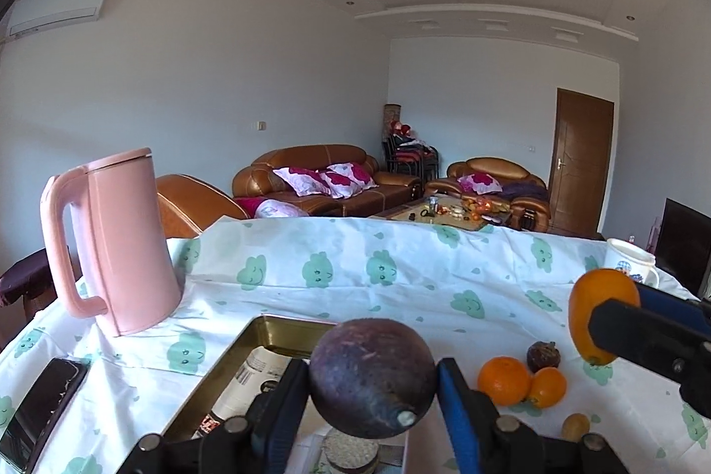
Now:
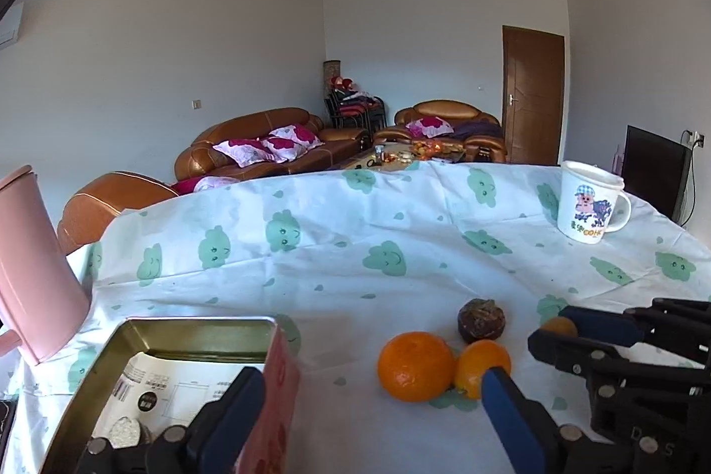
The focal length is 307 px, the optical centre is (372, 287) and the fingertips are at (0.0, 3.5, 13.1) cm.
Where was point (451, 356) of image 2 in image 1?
[528, 376]
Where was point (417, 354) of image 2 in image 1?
[509, 370]
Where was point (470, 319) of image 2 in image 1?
[538, 354]
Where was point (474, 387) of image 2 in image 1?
[544, 397]
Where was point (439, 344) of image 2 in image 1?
[521, 367]
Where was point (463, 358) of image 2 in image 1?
[536, 378]
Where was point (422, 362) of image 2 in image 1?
[513, 376]
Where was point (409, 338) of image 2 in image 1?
[502, 359]
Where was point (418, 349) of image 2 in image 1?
[509, 367]
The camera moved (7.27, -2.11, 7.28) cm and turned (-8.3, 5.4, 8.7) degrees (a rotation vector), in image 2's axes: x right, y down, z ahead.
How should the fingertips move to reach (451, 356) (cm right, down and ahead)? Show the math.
In image 1: (528, 376)
Lens distortion: too large to triangulate
Estimated depth ≈ 18.1 cm
Right of the camera ≈ 4.9 cm
Down from the camera ≈ 4.2 cm
From the fingertips = (right, down, depth) - fingertips = (4.9, 4.2, 18.1) - (0.0, 3.5, 13.1) = (4.9, 0.7, 5.0) cm
Between the fingers? no
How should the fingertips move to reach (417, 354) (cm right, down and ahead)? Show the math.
In image 1: (509, 370)
Lens distortion: too large to triangulate
Estimated depth ≈ 17.6 cm
Right of the camera = (x - centre x) * depth / focal length = (417 - 372) * 17.6 / 307 = 2.6 cm
Down from the camera = (y - centre y) * depth / focal length = (354 - 287) * 17.6 / 307 = 3.8 cm
From the fingertips = (right, down, depth) - fingertips = (2.6, 3.8, 17.6) - (0.0, 3.5, 13.1) = (2.6, 0.3, 4.5) cm
Between the fingers? no
